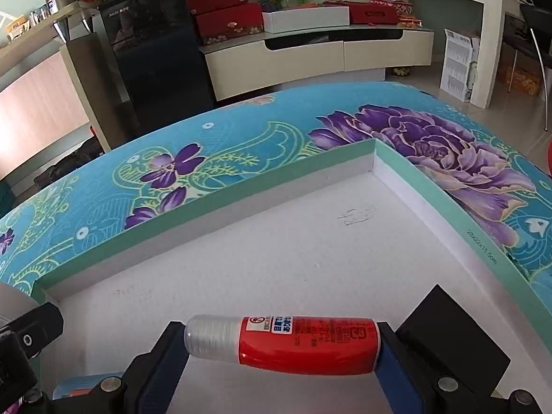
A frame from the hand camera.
The side of the image the red glue tube must move toward to reach the floral cloth at [116, 195] is the left.
The floral cloth at [116, 195], when compared with the box at [289, 20] in the photo, sits on the left.
The answer for where the floral cloth at [116, 195] is vertically in the image relative to the red glue tube is up.
Against the red glue tube, in depth from the camera, the box at [289, 20] is farther.
Sliding the box at [289, 20] over to the red glue tube would move it in the image in this vertical direction: down.
toward the floral cloth at [116, 195], the camera-relative depth direction for the red glue tube: farther
